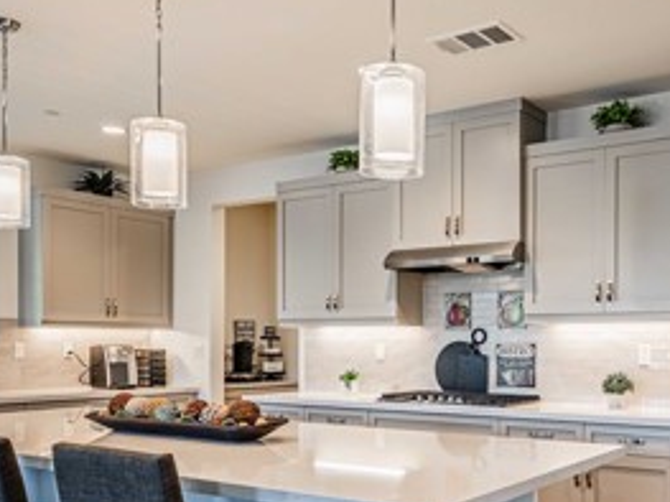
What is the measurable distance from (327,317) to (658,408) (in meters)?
2.27

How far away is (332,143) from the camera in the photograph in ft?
18.9

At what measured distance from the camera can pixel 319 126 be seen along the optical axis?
210 inches

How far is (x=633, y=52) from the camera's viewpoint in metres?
3.86

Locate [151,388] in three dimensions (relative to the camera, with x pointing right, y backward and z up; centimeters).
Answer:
(-144, -650, -112)

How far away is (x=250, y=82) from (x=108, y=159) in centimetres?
234

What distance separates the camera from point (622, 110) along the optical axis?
427 cm

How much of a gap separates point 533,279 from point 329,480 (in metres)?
2.77

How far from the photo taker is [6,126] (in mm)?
5138

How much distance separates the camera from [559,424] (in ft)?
13.0

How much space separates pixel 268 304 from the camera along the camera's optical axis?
8.22m

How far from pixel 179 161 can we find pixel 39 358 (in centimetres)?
389

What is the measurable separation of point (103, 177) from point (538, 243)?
11.7 feet

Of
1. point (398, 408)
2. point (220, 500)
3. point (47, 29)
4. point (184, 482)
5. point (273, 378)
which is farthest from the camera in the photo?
point (273, 378)

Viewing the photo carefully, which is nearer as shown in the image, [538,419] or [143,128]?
[143,128]

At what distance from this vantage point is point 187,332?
6629mm

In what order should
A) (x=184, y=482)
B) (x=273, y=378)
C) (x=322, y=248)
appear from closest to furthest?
(x=184, y=482) < (x=322, y=248) < (x=273, y=378)

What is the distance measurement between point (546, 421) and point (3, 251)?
4.06 m

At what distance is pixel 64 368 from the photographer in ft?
20.9

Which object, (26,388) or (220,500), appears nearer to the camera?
(220,500)

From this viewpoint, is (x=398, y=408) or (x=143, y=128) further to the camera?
(x=398, y=408)

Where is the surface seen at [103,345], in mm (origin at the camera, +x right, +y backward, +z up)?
(-1821, -6598, -781)

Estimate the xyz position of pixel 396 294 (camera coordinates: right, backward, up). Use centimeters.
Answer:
(41, -512, -29)
